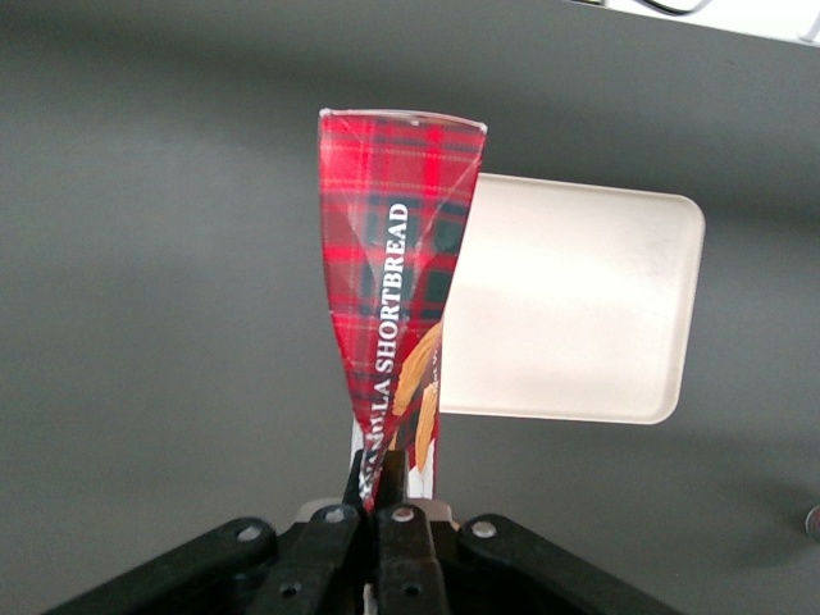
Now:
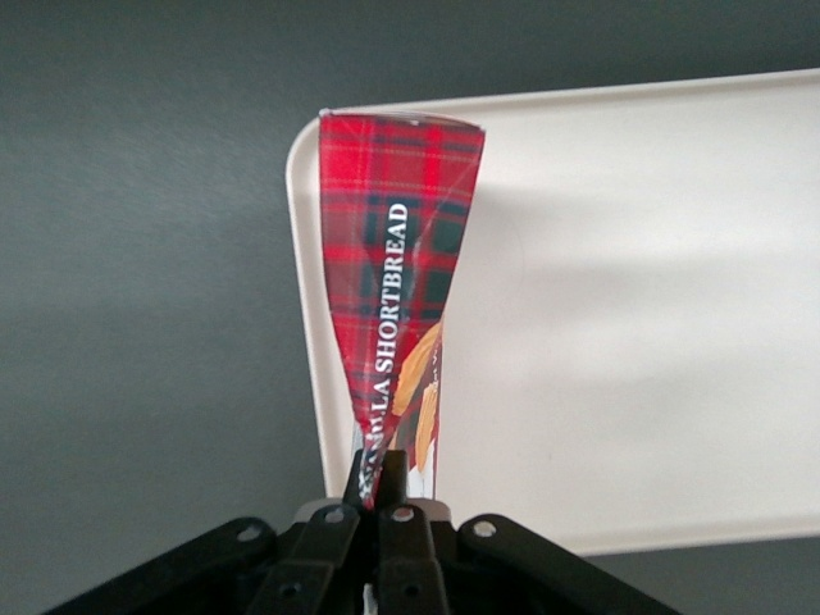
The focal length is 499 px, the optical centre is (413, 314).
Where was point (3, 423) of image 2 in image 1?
[178, 294]
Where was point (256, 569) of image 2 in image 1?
on the gripper
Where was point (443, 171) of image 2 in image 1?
moved
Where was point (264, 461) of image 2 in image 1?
[319, 340]
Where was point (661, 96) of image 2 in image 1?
[553, 187]
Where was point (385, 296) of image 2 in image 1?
moved
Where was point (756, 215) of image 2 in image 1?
[592, 253]
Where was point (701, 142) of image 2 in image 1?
[569, 212]
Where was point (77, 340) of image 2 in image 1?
[232, 254]
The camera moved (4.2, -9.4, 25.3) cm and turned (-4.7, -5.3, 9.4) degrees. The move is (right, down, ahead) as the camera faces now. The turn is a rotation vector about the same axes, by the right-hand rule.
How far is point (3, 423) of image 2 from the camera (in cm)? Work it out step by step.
Match in image 1: (178, 294)
Lens distortion: small
Corrected for the turn = (178, 294) rotated by (4.7, 5.3, -9.4) degrees = (228, 288)
Shift in x = 228 − 3 = 225 px
Pixels from centre = 228 − 413 = -185 px
Depth = (focal length × move right − pixels from centre × move ahead) ÷ shift = (499 × 4.2 − (-185) × 25.3) ÷ 225 = (2095.8 − (-4680.5)) ÷ 225 = 6776.3 ÷ 225 = 30.1 cm
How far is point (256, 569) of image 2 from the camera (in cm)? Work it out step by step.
Match in image 1: it moves with the camera, so can't triangulate
Depth by eye ≈ 10.4 cm
